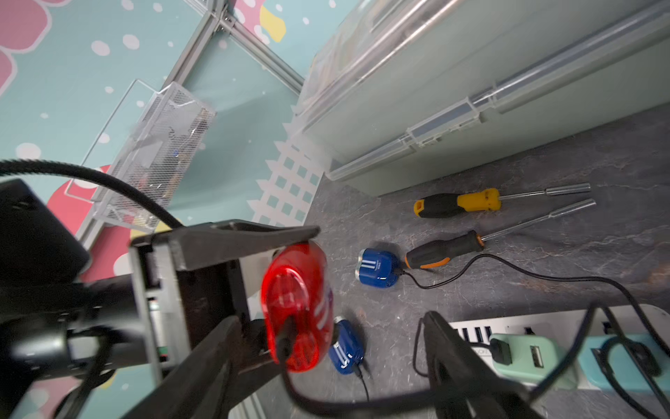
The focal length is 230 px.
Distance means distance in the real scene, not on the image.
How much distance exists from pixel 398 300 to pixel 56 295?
34.7 centimetres

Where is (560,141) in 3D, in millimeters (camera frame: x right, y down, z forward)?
(267, -65, 270)

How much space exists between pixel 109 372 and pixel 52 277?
0.225 feet

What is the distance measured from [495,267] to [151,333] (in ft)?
1.055

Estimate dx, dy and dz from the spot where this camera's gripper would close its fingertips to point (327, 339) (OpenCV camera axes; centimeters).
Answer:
(-0.1, 1.2, 2.0)

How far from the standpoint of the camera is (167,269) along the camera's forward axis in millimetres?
124

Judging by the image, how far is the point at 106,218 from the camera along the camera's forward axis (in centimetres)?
39.0

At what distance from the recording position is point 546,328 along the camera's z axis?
19.7 centimetres

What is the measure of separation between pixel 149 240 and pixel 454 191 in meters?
0.359

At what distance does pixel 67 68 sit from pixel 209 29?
0.951 feet

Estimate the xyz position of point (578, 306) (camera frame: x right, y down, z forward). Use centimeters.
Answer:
(22.3, 8.6, 21.0)

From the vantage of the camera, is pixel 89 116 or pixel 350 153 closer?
pixel 350 153

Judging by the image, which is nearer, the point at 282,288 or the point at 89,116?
the point at 282,288

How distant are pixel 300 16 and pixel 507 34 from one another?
46.9 centimetres

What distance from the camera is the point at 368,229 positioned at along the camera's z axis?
45.5cm

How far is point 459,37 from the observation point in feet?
0.699

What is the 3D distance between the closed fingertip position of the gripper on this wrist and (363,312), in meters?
0.320

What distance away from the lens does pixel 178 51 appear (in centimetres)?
55.9

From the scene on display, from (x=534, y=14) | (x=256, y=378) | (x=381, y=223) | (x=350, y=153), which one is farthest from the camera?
(x=381, y=223)

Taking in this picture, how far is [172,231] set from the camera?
0.128m

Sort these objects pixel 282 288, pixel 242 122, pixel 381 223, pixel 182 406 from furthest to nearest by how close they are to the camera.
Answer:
pixel 242 122, pixel 381 223, pixel 282 288, pixel 182 406

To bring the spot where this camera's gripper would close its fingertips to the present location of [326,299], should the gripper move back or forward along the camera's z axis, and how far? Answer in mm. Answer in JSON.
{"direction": "forward", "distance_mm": 28}

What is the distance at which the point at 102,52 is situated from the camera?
1.602 feet

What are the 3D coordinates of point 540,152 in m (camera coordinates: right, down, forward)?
(0.254, -0.056, 0.281)

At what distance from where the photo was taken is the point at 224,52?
61.3 cm

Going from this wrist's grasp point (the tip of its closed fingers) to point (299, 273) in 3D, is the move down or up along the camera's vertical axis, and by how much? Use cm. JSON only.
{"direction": "up", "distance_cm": 1.9}
